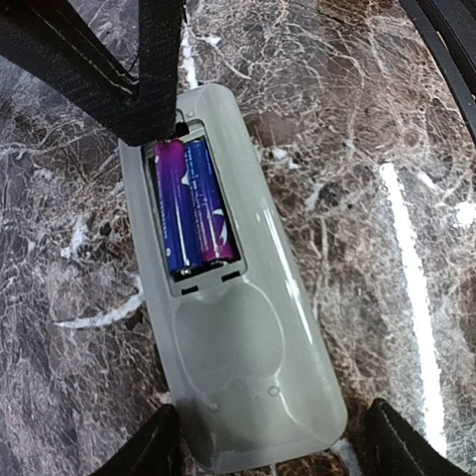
Are my finger tips less than 4 centimeters off from the blue-purple battery located at (x=180, y=242)?
a. Yes
b. No
b. No
